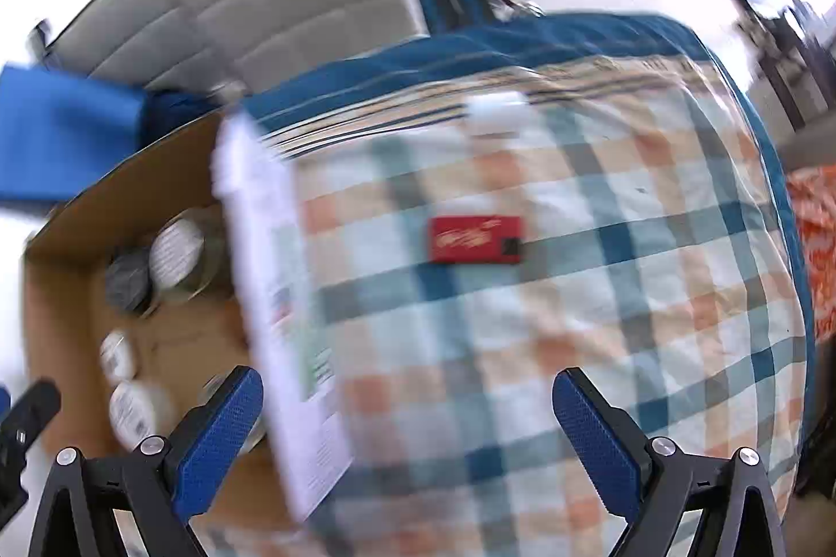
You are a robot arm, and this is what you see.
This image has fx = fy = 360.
Q: Suppose the image is cut in two down the middle and only the right piece is saved. Is the part of the checked cloth seen at x=581, y=338 in the saved piece?
A: yes
Q: Swinging the camera left or right would put the checked cloth seen at x=581, y=338 closer to the centre of view. Which is it?
A: right
